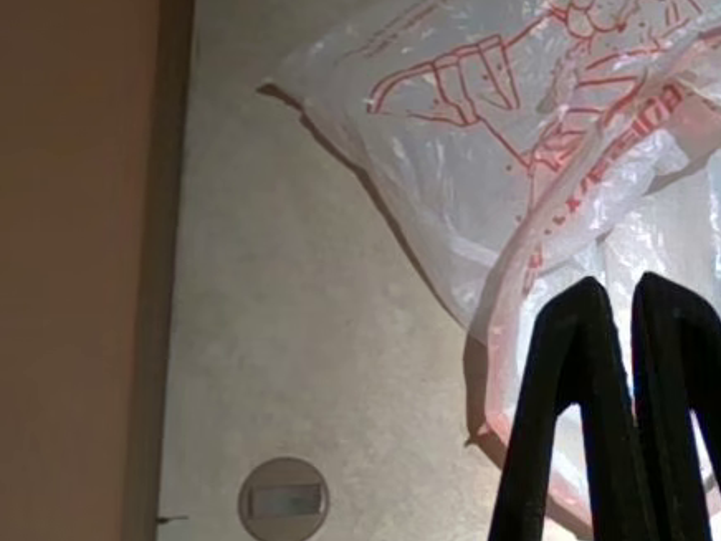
Q1. As seen in the photo, which lies farther from the camera: pixel (124, 530) or pixel (319, 277)? Answer in JSON.
A1. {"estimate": "pixel (319, 277)"}

Q2. More than 40 cm between the camera and pixel (506, 239)? Answer in JSON.
A2. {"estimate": true}

Q3. Estimate the camera's range to pixel (43, 93). (in cm) Answer in JSON.
A3. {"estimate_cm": 61.0}

Q4. Work out how far pixel (410, 0) is from pixel (351, 308). (in cm) Answer in JSON.
A4. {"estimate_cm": 24.5}

Q5. camera to pixel (410, 0) distance pls
(in cm) Answer in JSON.
A5. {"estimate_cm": 86.8}

